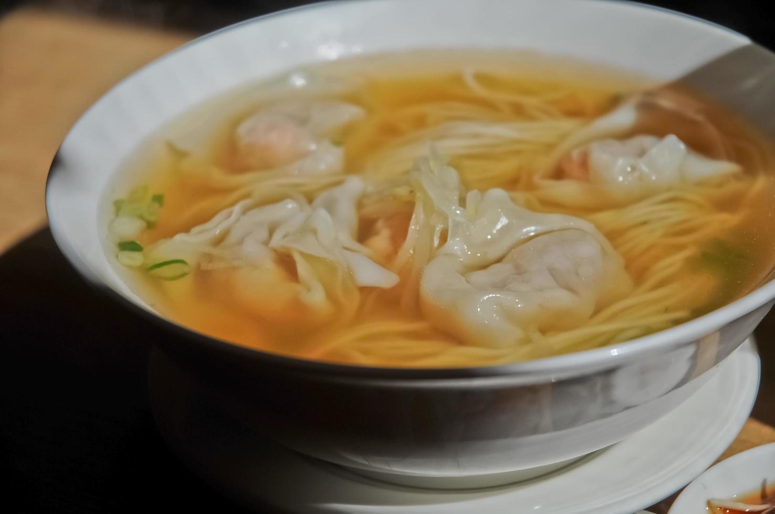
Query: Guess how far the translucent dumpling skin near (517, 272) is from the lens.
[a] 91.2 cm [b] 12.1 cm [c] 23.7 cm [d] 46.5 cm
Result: [c] 23.7 cm
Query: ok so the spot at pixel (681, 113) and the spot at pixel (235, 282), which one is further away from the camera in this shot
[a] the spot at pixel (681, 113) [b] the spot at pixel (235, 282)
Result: [a] the spot at pixel (681, 113)
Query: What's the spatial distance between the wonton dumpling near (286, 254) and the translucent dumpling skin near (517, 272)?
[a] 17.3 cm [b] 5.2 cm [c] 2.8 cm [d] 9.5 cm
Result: [b] 5.2 cm
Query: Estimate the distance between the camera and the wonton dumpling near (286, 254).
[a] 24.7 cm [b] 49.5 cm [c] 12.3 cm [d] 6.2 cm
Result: [a] 24.7 cm
